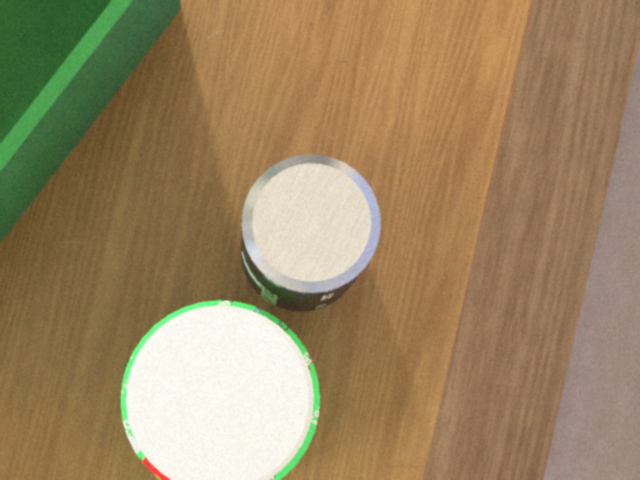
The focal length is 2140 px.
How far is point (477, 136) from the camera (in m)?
0.952
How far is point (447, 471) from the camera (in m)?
1.868
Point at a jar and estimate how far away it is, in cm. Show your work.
Position in the image: (220, 395)
Endpoints: (122, 390), (318, 390)
Span in pixels = 318 − 122 = 196 px
Actual span ≈ 7.5 cm
Depth = focal length × actual span ÷ span in pixels = 2140 × 7.5 ÷ 196 = 81.9 cm
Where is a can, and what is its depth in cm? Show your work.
Position in the image: (308, 231)
Endpoints: (241, 233), (379, 233)
Span in pixels = 379 − 241 = 138 px
Actual span ≈ 5.2 cm
Depth = focal length × actual span ÷ span in pixels = 2140 × 5.2 ÷ 138 = 80.6 cm
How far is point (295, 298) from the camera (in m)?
0.853
